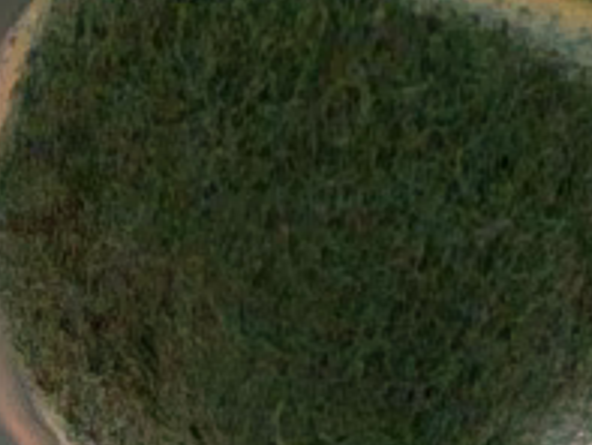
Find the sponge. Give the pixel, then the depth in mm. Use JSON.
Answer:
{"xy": [410, 287], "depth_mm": 84}

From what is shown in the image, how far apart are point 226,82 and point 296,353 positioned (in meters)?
0.024

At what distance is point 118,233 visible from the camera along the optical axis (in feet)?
0.289

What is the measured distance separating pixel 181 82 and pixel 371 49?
0.054 feet

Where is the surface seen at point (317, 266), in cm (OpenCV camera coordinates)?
(0.2, 0.4, 8.5)

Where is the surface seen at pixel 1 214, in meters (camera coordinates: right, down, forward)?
(-0.027, -0.001, 0.090)

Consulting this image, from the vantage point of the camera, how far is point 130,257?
0.289 feet

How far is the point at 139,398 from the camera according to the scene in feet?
0.297

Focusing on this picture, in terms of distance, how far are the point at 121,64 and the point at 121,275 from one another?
0.019 metres

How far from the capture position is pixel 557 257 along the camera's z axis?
8.3 centimetres

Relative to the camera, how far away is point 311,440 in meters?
0.086

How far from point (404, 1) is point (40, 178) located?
3.6 cm

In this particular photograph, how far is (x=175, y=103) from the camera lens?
0.085 m

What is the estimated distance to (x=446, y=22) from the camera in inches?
3.21

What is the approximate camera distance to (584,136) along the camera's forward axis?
0.083m
